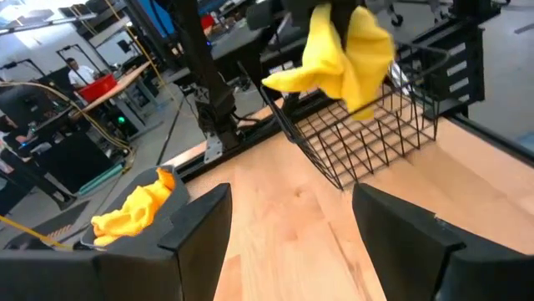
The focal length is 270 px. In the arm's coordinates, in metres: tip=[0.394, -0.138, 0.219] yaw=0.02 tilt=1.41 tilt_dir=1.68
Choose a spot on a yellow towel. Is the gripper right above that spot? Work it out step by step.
Yellow towel: pixel (342, 51)
Spot straight below the gripper: below the image
Offset right in the image ≈ 0.072 m
Offset up in the image ≈ 0.240 m
Image right, in the arm's axes = (cos(yaw), sin(yaw)) = (cos(0.02), sin(0.02)) = (1.000, 0.020)
Image up, in the arm's axes = (-sin(yaw), cos(yaw)) = (-0.020, 1.000)
Move = offset right * image right + offset up * image up = 0.072 * (1.000, 0.020) + 0.240 * (-0.020, 1.000) = (0.067, 0.241) m
New position = tip + move = (0.394, -0.138) + (0.067, 0.241) = (0.461, 0.103) m
Length of the move = sqrt(0.067^2 + 0.241^2) = 0.250 m
Lined up (within 0.02 m)? 0.250 >= 0.02, so no
